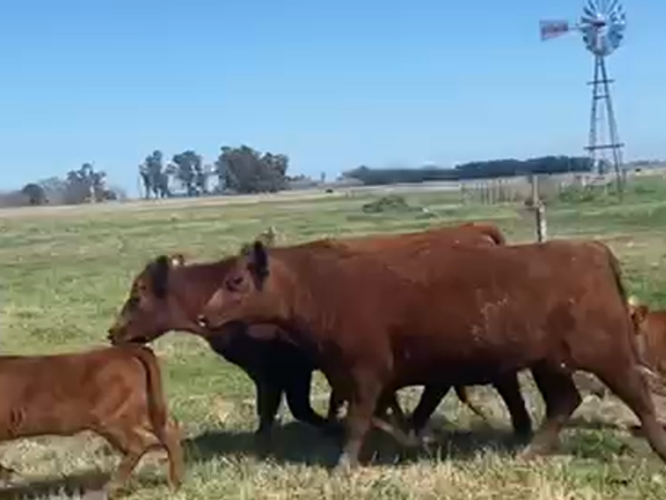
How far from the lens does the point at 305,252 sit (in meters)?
10.7

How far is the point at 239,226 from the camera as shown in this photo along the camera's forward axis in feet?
164

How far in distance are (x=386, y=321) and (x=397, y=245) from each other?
7.50 feet

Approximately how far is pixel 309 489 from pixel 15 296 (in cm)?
1922

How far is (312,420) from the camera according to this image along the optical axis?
11251 mm

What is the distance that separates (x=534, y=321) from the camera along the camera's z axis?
993 cm

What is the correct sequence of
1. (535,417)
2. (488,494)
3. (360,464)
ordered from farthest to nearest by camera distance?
(535,417), (360,464), (488,494)

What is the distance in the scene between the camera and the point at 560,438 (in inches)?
411

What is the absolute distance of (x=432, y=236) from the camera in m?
12.2

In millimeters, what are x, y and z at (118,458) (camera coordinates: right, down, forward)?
(-1604, 1559, 10544)

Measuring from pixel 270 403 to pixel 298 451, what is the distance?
0.58 metres

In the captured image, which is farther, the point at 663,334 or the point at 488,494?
the point at 663,334

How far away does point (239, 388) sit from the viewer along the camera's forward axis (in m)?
14.3

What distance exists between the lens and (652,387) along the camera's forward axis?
11390 millimetres

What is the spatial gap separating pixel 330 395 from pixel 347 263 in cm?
251

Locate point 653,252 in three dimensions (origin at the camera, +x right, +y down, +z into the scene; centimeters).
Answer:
(595, 6, 2655)

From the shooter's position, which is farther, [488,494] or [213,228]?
[213,228]

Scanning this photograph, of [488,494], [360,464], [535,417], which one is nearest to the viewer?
[488,494]

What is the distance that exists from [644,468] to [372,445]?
7.19 feet

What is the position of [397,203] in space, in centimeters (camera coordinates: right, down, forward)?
(258, -187, 5751)

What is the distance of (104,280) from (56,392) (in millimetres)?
20586

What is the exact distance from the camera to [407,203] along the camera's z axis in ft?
196

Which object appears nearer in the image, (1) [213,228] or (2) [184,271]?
(2) [184,271]
